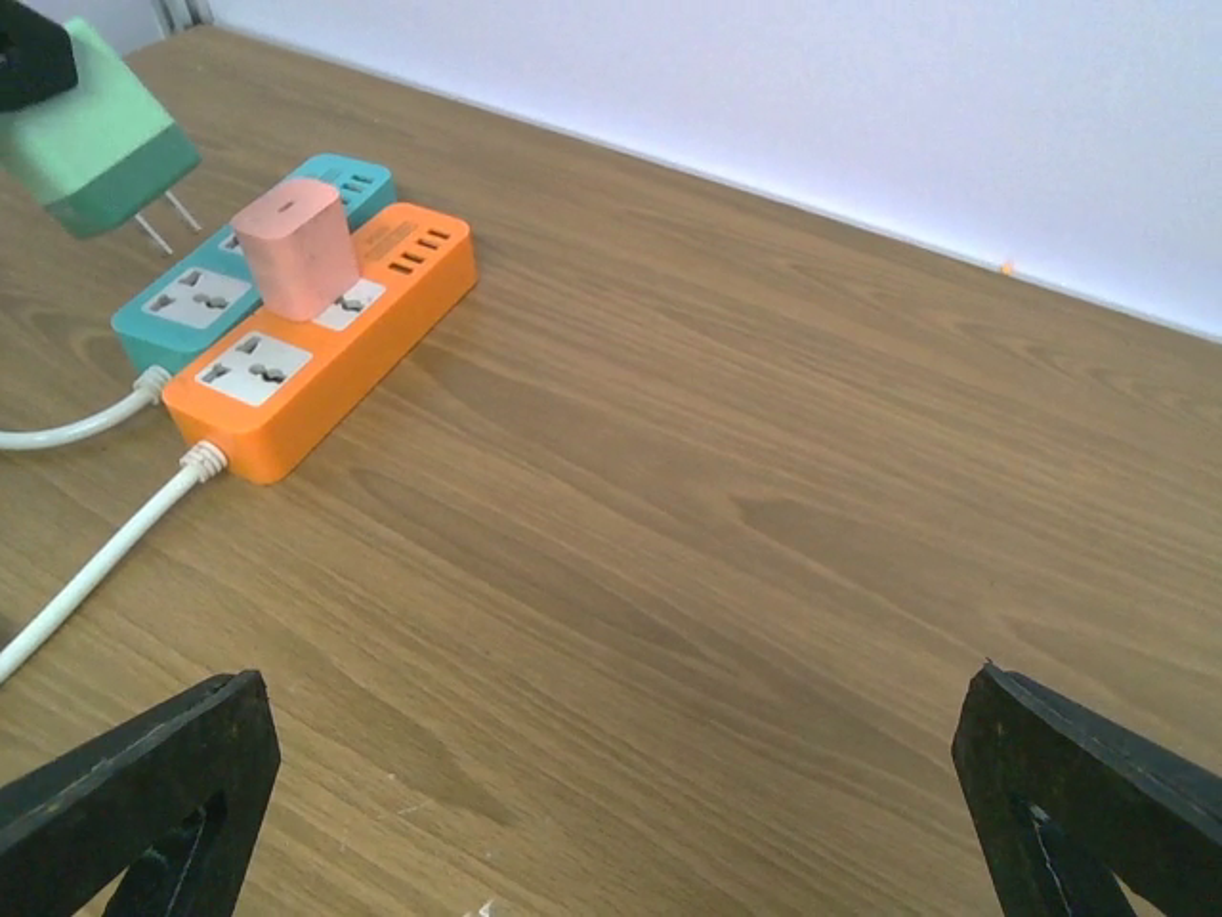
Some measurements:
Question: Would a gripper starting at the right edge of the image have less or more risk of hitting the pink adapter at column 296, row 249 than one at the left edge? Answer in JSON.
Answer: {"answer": "less"}

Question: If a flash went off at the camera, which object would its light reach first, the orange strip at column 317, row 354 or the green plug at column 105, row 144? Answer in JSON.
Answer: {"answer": "the green plug"}

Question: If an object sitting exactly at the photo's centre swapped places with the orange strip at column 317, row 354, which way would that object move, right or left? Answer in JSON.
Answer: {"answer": "left"}

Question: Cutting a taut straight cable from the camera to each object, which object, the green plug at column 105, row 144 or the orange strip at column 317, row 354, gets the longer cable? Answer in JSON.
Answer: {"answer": "the orange strip"}

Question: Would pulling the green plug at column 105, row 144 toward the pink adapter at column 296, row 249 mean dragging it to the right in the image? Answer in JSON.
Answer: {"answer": "yes"}

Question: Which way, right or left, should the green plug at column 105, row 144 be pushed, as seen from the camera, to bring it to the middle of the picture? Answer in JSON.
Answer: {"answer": "right"}

